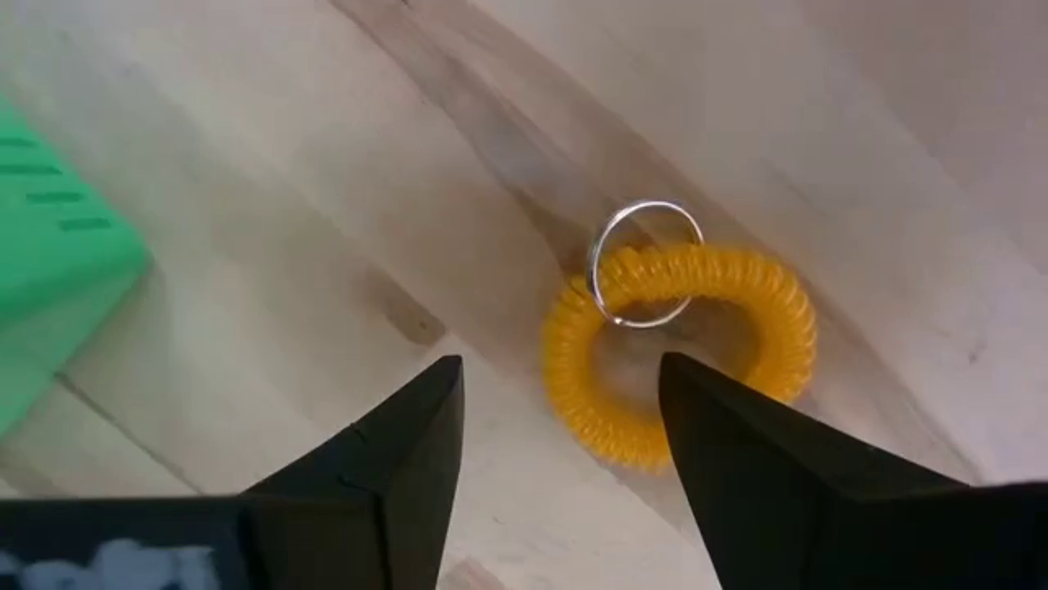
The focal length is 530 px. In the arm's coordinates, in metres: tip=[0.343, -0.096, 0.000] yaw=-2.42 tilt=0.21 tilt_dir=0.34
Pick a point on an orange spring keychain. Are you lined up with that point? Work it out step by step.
Orange spring keychain: at (682, 271)
Where the gripper would land: (573, 380)
Error right in the image ≈ 0.019 m
Error up in the image ≈ 0.025 m
Image right, in the arm's axes = (cos(yaw), sin(yaw)) = (cos(-2.42), sin(-2.42)) = (-0.751, -0.661)
Image up, in the arm's axes = (-sin(yaw), cos(yaw)) = (0.661, -0.751)
Move = error right × image right + error up × image up = 0.019 × (-0.751, -0.661) + 0.025 × (0.661, -0.751) = (0.002, -0.031) m
Target = tip + move = (0.343, -0.096) + (0.002, -0.031) = (0.345, -0.127) m
Length of the move = √(0.002² + (-0.031)²) = 0.031 m
Lined up (within 0.02 m)? 0.031 ≥ 0.02, so no
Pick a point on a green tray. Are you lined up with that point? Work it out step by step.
Green tray: at (74, 256)
Where the gripper would land: (573, 380)
Error right in the image ≈ -0.092 m
Error up in the image ≈ 0.027 m
Image right, in the arm's axes = (cos(yaw), sin(yaw)) = (cos(-2.42), sin(-2.42)) = (-0.751, -0.661)
Image up, in the arm's axes = (-sin(yaw), cos(yaw)) = (0.661, -0.751)
Move = error right × image right + error up × image up = -0.092 × (-0.751, -0.661) + 0.027 × (0.661, -0.751) = (0.087, 0.041) m
Target = tip + move = (0.343, -0.096) + (0.087, 0.041) = (0.430, -0.055) m
Length of the move = √(0.087² + 0.041²) = 0.096 m
Lined up (within 0.02 m)? 0.096 ≥ 0.02, so no
